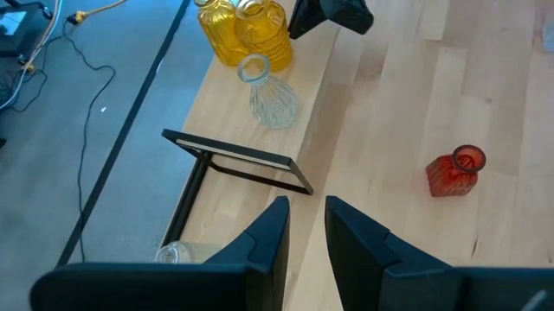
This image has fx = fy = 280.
Reading the objects left to right like words in a sentence, does the yellow vase @ (216, 12) come after or before the red vase @ (453, 169)?
before

Which way, right or left in the camera's view, would the yellow vase @ (216, 12) move if kicked on the side turned away from the red vase @ (453, 169)?
right

